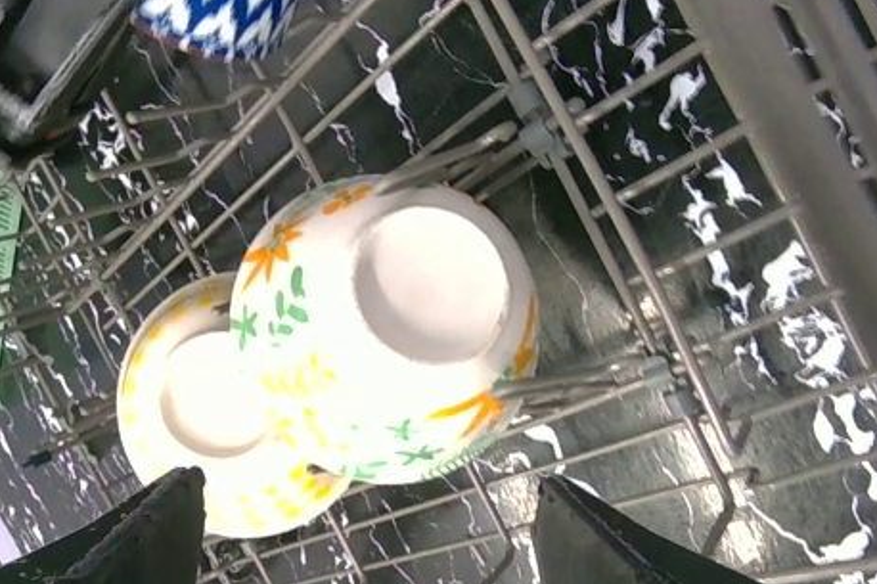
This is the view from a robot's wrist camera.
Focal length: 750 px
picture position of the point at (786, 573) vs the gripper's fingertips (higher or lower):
lower
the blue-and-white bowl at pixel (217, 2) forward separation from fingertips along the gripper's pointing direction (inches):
6.4
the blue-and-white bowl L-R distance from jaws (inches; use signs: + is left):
1.8
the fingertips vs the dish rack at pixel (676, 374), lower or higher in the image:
lower
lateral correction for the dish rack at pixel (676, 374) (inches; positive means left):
-5.3
